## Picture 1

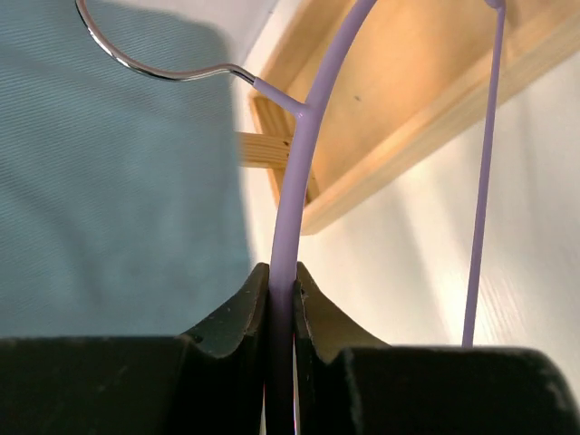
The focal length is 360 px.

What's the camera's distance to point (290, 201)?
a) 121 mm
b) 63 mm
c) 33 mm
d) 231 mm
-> a
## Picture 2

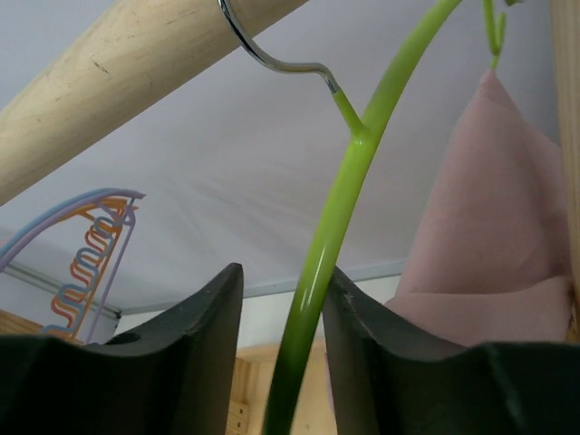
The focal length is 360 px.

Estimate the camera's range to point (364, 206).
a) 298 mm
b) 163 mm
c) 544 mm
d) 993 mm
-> c
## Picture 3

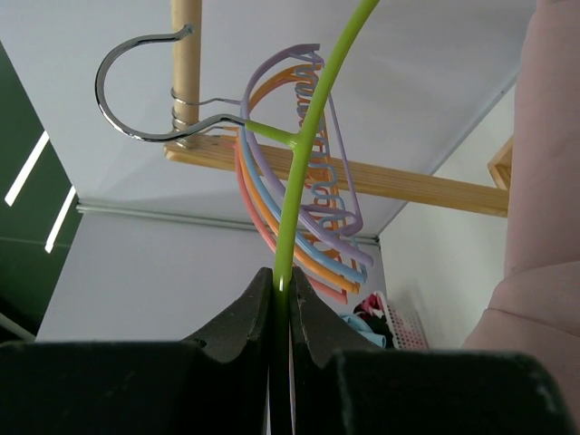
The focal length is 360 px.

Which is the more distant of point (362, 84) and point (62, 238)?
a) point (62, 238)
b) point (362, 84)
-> a
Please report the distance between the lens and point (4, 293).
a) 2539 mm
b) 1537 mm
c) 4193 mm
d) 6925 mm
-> a
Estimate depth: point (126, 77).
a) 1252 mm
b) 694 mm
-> b
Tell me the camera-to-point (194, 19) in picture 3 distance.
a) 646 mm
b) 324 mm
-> b
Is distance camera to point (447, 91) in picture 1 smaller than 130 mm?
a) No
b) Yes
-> a
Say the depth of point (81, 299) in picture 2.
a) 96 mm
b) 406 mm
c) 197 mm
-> b
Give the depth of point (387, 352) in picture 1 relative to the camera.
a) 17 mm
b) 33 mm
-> b
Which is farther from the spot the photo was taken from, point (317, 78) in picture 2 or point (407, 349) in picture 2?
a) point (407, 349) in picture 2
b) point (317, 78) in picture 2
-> b
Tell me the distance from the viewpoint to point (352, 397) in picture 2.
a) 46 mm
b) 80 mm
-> b
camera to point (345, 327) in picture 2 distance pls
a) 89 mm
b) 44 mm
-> a
